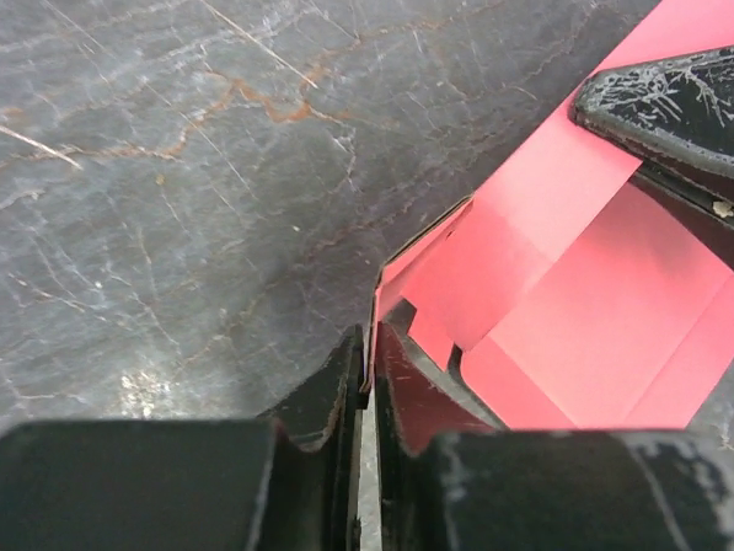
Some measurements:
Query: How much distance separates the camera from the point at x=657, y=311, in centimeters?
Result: Approx. 19.6 cm.
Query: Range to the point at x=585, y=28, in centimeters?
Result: Approx. 22.1 cm.
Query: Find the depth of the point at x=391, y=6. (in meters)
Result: Approx. 0.200 m.
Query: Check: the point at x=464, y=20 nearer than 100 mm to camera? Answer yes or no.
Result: No.
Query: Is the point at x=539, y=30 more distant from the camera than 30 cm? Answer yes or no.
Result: No.
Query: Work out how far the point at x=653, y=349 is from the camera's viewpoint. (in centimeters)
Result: Approx. 19.4 cm.
